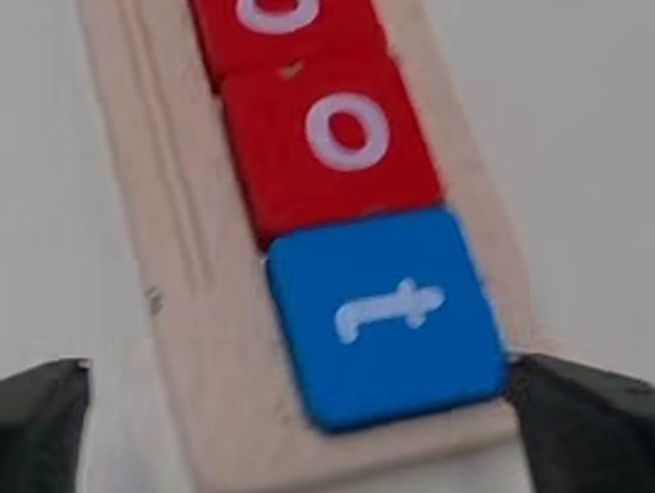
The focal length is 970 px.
the depth at the groove seen at [141, 60]? Tell me briefly. Answer: Roughly 170 millimeters.
Which one is less deep in the scene, the surface at [403, 69] or the surface at [182, 273]? Answer in a sentence. Answer: The surface at [182, 273] is nearer.
distance camera the surface at [136, 11]
Tell me briefly. Answer: Roughly 174 millimeters.
